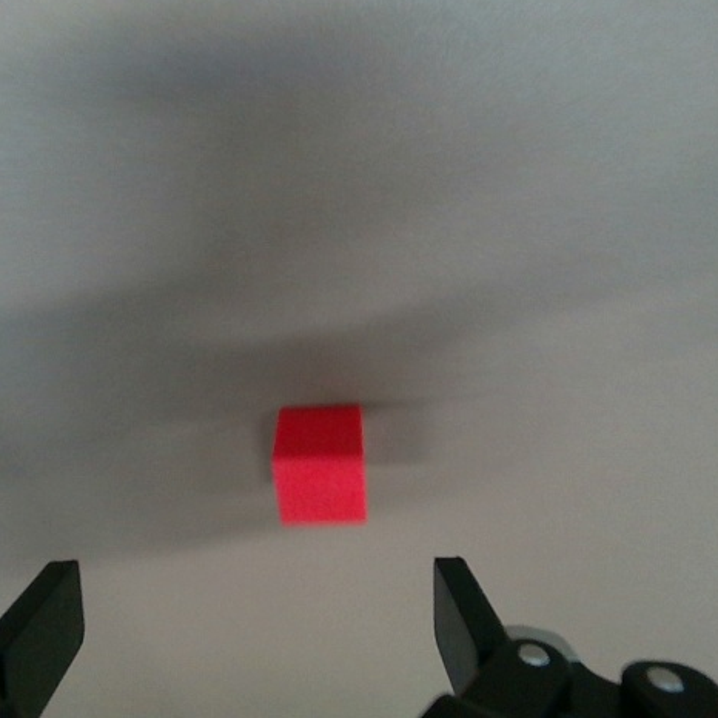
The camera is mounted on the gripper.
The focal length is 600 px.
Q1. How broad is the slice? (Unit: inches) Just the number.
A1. not in frame

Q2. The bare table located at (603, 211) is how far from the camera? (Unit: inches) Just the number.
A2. 8.4

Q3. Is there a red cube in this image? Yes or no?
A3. yes

